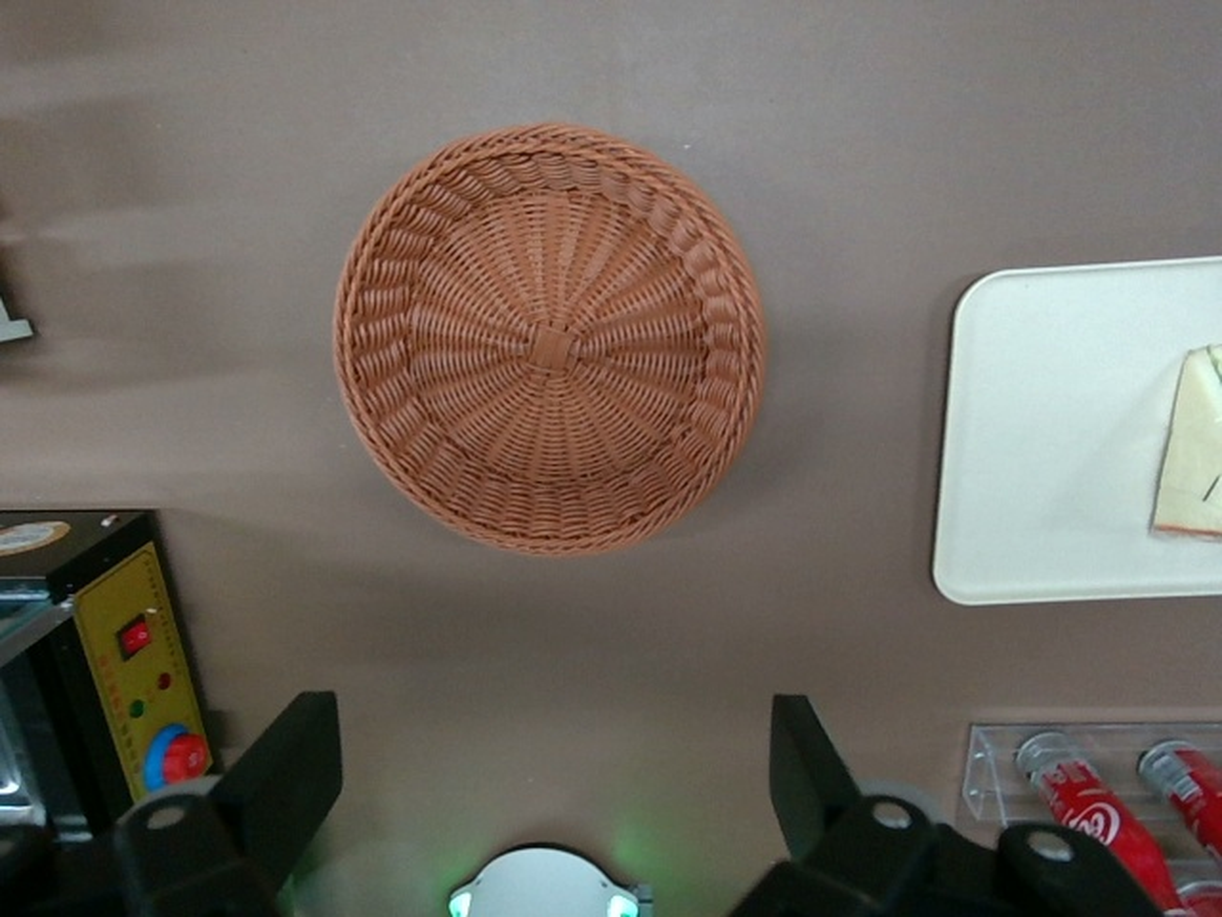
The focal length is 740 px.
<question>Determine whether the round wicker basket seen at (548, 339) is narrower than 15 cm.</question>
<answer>No</answer>
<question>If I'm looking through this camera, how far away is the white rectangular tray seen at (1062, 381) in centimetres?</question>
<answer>54.3 cm</answer>
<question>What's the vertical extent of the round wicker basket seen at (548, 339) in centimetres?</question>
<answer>6.1 cm</answer>
